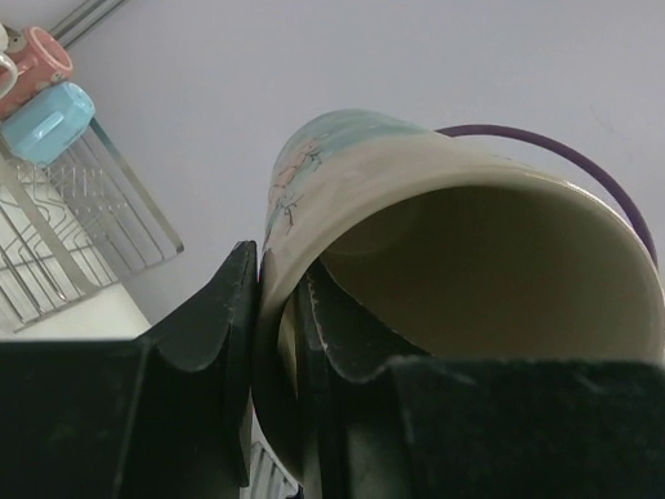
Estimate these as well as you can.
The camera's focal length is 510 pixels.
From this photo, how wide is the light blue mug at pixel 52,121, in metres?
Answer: 0.078 m
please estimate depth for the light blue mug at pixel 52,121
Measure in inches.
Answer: 26.5 in
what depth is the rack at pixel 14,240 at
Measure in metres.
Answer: 0.591 m
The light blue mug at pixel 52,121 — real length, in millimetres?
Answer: 126 mm
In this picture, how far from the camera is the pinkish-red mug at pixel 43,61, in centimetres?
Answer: 67.8 cm
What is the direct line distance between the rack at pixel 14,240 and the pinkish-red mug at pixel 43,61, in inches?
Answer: 9.8 in
